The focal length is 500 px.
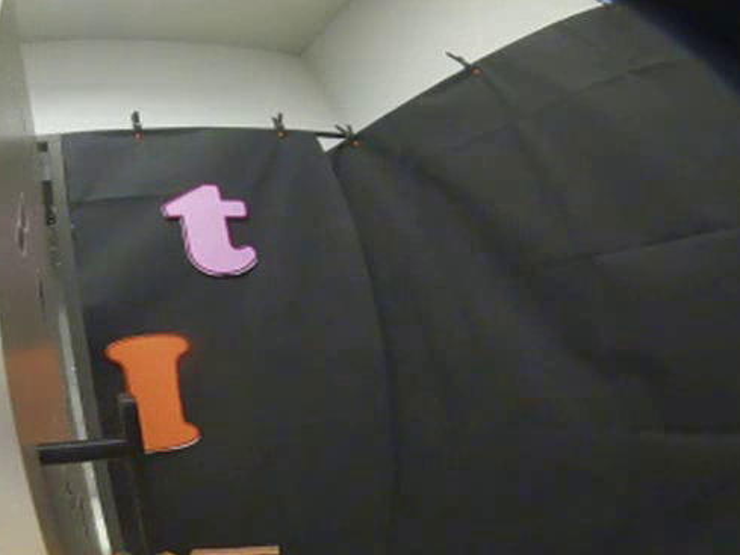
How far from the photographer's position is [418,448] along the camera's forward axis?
1070 millimetres

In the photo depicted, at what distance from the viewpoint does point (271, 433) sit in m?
0.970

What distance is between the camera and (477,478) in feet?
3.178

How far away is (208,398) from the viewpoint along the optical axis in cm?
90.9

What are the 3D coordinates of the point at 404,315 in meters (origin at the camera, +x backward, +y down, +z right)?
(-1.128, 0.094, 0.082)

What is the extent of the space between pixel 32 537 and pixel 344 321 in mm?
1058

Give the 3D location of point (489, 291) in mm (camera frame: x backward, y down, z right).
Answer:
(-1009, 20, 257)

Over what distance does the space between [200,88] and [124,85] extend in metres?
0.266

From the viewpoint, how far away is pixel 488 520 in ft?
3.058

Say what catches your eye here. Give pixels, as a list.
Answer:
- thin black door handle [133,457]

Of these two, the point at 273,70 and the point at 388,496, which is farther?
the point at 273,70

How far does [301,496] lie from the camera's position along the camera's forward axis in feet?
3.202

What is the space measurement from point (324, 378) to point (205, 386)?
281 mm

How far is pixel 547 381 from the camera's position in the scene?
35.51 inches

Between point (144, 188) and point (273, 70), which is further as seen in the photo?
point (273, 70)

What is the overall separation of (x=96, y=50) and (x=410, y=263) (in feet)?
4.148

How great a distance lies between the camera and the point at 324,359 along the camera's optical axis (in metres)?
1.084

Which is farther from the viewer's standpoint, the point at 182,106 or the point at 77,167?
the point at 182,106
